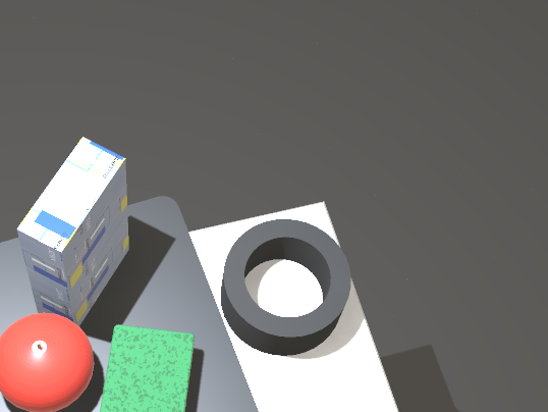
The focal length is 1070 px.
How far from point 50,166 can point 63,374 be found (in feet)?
2.925

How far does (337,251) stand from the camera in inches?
37.26

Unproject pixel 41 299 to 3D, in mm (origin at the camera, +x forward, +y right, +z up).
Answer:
(904, -196, -79)

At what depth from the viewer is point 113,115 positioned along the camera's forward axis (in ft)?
5.755

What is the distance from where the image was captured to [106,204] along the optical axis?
0.839 metres

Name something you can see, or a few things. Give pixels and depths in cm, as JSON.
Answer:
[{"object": "box", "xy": [76, 232], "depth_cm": 79.9}, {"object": "sponge", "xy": [145, 395], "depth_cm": 88.1}]

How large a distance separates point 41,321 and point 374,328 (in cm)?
84.4

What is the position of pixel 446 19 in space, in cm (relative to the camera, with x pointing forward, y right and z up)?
(191.8, 31.1, 33.5)

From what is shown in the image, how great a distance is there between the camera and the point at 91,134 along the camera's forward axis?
1.734m

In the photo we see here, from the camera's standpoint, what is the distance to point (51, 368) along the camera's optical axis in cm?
84.6

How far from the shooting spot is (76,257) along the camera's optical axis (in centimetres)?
83.1

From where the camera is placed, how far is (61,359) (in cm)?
85.1

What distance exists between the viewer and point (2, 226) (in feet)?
5.394

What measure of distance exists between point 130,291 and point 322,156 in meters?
0.843

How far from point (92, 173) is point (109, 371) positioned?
0.577 feet
